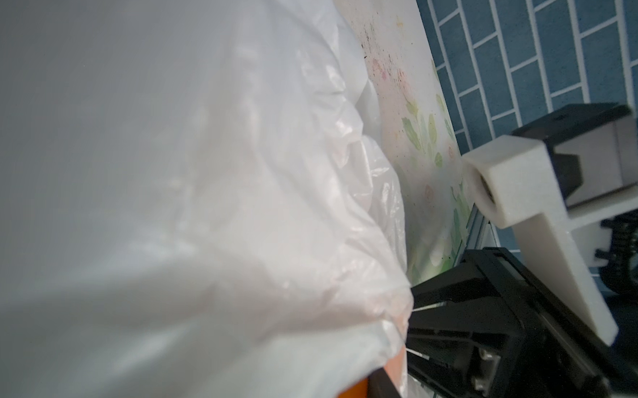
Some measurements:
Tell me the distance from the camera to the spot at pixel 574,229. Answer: Roughly 9.1 cm.
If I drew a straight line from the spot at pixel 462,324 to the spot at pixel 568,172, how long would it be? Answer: Looks like 7.6 cm.
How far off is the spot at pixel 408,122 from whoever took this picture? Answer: It's 33.1 cm away.
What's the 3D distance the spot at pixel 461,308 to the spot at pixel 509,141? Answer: ~8.0 cm
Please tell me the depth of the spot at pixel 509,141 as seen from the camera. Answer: The spot at pixel 509,141 sits about 11.0 cm away.
